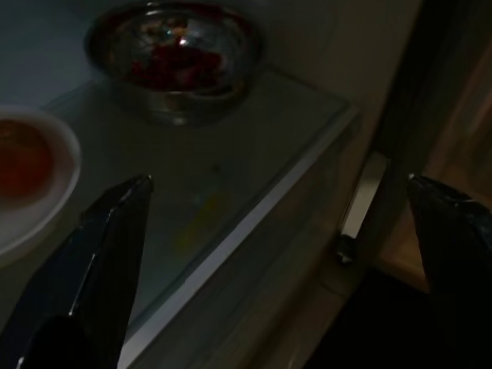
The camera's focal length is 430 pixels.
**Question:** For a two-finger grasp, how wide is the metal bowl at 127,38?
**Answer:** 16.3 centimeters

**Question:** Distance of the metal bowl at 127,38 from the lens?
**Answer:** 44.3 centimeters

